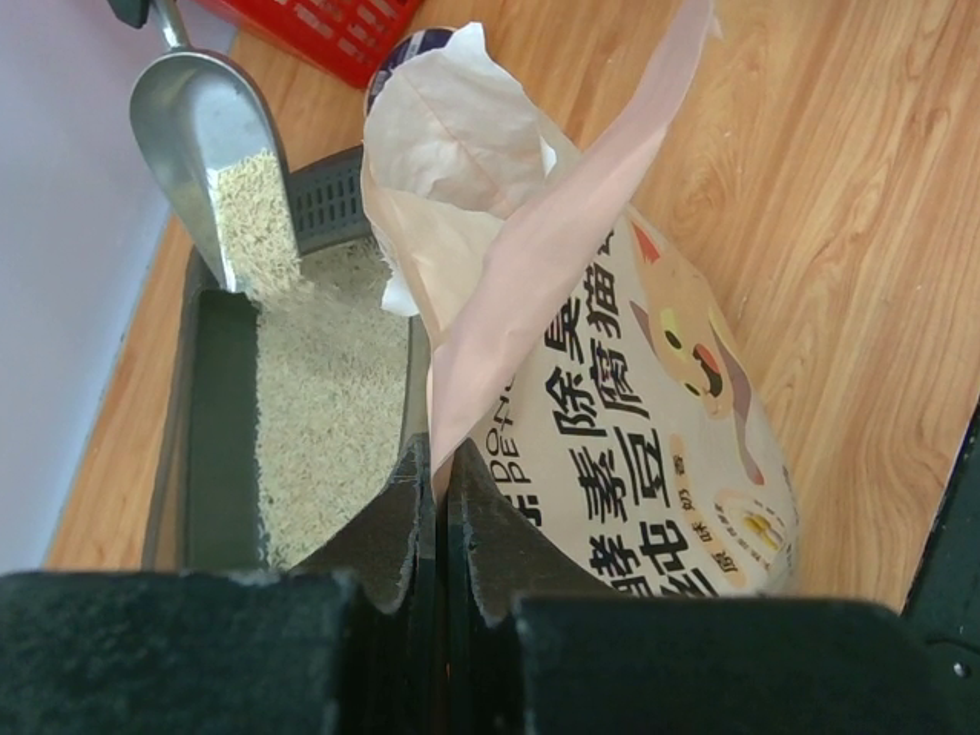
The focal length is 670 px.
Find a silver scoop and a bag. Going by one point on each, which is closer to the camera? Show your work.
Silver scoop: pixel (200, 112), depth ~ 37.7 cm
Bag: pixel (588, 378), depth ~ 19.9 cm
Comparison: 19.9 < 37.7
Closer to the camera: bag
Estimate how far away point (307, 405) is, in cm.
53.9
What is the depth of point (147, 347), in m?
0.687
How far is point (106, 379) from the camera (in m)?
0.719
